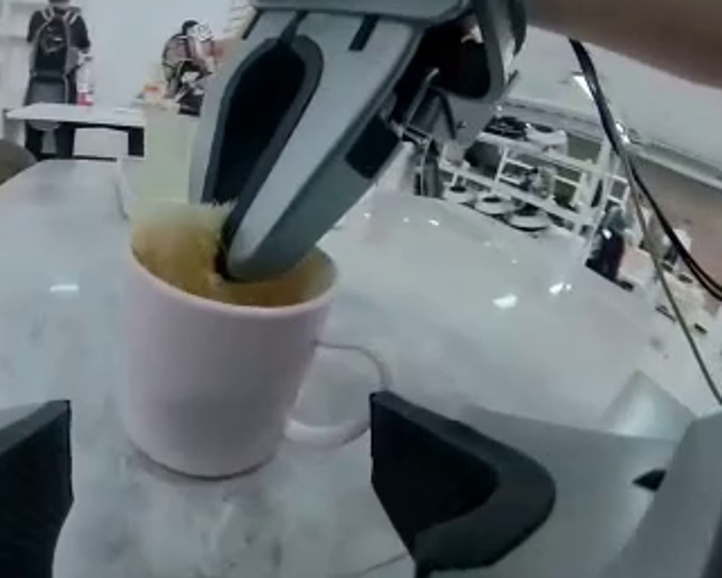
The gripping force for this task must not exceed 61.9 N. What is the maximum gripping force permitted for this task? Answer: The maximum permitted gripping force is 61.9 N.
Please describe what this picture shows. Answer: A grey and black robotic gripper reaches into a pale pink mug on a light marbled tabletop, with backpacks and a white shelving rack in the background.
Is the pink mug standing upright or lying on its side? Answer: The pink mug is standing upright.
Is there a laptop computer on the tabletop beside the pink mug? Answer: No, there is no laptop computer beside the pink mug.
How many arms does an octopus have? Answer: An octopus has eight arms.
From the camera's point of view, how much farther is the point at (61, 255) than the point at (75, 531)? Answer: 121 mm
